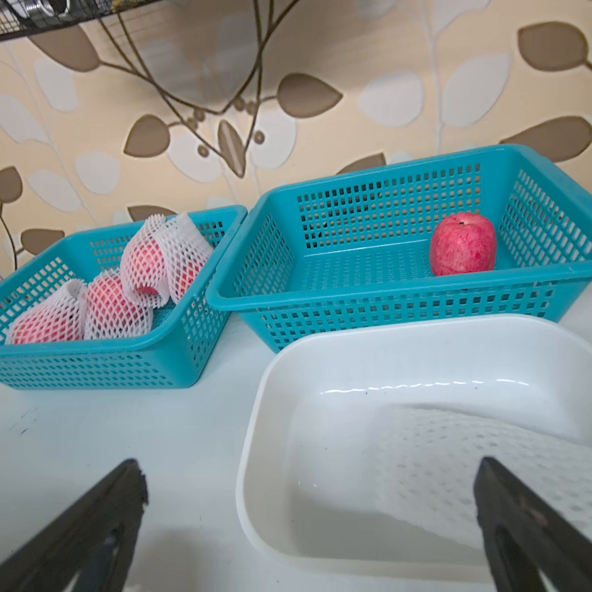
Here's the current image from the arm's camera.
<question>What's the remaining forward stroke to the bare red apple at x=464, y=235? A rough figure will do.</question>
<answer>27 centimetres.</answer>
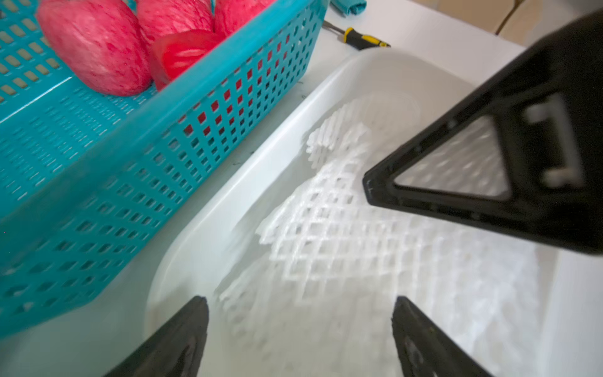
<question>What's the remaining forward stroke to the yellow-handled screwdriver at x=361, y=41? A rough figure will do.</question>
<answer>24 centimetres.</answer>
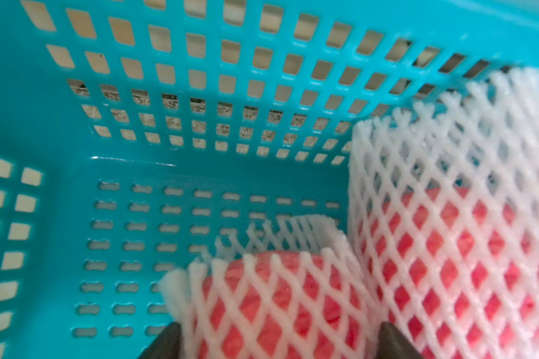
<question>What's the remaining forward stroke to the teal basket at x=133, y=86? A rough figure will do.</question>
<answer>4 centimetres.</answer>
